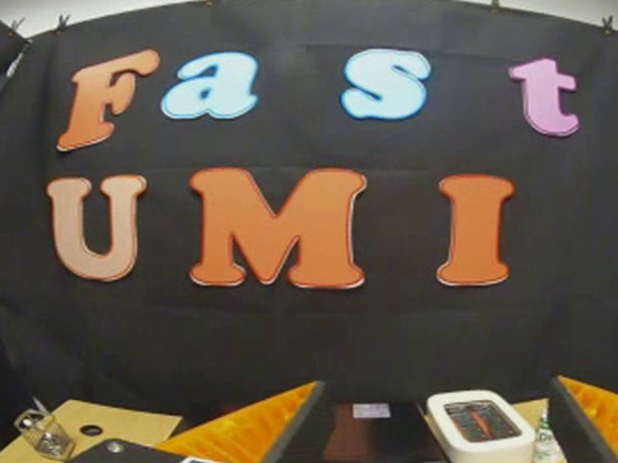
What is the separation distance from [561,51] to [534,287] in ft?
2.58

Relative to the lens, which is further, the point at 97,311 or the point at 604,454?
the point at 97,311

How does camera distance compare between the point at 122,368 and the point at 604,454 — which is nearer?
the point at 604,454

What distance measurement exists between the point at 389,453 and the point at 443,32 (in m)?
1.09

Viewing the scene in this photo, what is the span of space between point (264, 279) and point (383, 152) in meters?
0.41

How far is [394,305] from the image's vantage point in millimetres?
885

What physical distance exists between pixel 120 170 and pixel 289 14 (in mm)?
614

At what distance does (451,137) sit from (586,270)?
20.29 inches

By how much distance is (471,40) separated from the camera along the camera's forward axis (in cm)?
94.6

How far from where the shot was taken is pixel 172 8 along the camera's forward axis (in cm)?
103.4

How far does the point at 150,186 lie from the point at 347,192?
0.47 metres

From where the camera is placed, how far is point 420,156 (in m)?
0.91

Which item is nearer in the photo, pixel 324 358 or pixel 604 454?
pixel 604 454

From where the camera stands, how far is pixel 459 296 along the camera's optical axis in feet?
2.88

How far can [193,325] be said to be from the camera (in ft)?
2.99

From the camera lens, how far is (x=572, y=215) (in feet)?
2.89

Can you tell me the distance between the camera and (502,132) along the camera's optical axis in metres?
0.91

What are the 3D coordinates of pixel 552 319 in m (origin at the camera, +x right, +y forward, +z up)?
(0.571, 0.861, -0.247)

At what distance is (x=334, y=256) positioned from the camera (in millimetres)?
899

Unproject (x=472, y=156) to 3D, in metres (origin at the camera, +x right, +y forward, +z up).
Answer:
(0.372, 0.907, 0.204)

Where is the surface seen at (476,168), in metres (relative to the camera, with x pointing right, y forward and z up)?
(0.380, 0.903, 0.172)
